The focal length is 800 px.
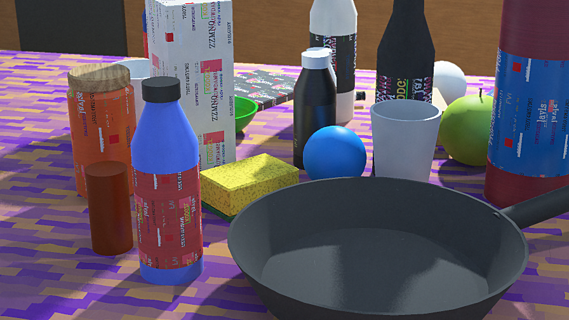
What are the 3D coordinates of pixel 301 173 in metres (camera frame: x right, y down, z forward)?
(0.019, 0.014, 0.884)

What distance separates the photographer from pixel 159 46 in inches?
31.72

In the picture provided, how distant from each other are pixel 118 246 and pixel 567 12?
1.472 ft

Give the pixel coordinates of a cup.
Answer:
(404, 138)

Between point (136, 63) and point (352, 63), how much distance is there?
27.2 cm

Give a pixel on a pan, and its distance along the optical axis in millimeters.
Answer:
(383, 249), 710 millimeters

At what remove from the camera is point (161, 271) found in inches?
25.84

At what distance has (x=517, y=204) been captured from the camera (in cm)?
69.3

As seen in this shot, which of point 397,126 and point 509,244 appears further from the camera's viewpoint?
point 397,126

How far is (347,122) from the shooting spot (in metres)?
1.042

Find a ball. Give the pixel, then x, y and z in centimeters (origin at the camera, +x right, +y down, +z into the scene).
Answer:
(334,153), at (5.0, -0.6, 80.3)

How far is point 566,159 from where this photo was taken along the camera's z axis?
0.767 meters

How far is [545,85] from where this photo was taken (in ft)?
2.417

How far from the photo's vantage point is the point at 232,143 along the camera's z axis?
2.788 feet

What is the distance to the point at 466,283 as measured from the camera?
25.78 inches

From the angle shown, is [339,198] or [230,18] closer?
[339,198]

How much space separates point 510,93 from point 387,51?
133mm

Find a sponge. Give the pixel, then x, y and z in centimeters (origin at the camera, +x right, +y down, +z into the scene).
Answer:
(243, 183), at (-3.9, 2.3, 76.7)

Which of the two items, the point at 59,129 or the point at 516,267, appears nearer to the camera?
the point at 516,267

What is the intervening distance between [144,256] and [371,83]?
63.5cm

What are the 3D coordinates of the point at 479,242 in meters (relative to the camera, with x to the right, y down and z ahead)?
(0.168, 0.071, 0.691)
